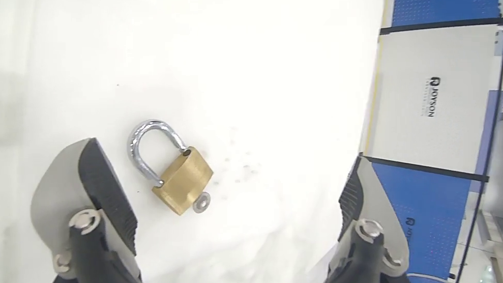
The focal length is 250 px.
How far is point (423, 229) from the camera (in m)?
2.60
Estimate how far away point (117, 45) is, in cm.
14.5
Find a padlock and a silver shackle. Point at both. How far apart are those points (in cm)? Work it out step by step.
Padlock: at (179, 186), depth ≈ 18.6 cm
Silver shackle: at (147, 126), depth ≈ 16.8 cm
Difference in the image plane ≈ 4.7 cm
Depth difference = 18.6 − 16.8 = 1.8 cm
Total distance = √(difference in the image plane² + depth difference²) = √(4.7² + 1.8²) = 5.0 cm
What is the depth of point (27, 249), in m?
0.13
